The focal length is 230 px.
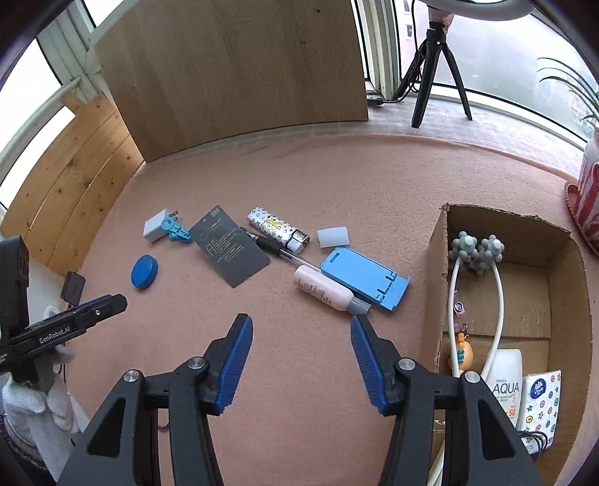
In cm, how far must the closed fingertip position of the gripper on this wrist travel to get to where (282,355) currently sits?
8.0

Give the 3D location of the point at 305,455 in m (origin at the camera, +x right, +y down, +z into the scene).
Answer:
(0.004, 0.165, 0.142)

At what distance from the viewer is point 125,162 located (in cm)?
44.9

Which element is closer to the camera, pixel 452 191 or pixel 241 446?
pixel 241 446

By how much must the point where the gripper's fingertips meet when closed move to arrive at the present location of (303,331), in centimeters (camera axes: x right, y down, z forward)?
(0.2, 2.6, 6.8)

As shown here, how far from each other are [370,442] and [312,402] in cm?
6.3

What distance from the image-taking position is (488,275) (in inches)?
6.55

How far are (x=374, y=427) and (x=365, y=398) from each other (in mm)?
28

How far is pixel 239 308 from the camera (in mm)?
221

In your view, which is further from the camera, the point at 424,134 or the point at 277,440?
the point at 424,134

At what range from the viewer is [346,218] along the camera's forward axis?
0.241 m

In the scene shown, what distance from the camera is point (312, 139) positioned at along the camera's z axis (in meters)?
0.321

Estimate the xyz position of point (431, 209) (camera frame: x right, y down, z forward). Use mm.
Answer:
(144, -55, 221)

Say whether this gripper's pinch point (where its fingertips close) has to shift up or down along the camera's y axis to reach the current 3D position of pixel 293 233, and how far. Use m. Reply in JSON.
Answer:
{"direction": "up", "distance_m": 0.063}

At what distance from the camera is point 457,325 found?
157 mm

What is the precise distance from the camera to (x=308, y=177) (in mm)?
283

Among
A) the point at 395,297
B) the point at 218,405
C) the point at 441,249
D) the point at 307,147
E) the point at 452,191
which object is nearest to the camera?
the point at 218,405

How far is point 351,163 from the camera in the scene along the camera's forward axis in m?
0.278

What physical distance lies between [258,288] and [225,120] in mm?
345

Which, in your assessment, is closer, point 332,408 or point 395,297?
point 332,408

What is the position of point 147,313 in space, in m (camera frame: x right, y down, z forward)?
(-0.201, 0.071, 0.248)

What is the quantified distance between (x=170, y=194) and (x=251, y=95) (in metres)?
0.227

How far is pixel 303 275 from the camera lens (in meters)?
0.200

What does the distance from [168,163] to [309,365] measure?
1.624 ft

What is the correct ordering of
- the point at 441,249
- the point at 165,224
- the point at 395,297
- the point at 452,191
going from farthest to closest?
the point at 165,224, the point at 452,191, the point at 395,297, the point at 441,249

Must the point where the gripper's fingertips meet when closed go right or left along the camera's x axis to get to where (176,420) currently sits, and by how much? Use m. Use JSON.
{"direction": "left", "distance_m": 0.036}

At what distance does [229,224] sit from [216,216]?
21 millimetres
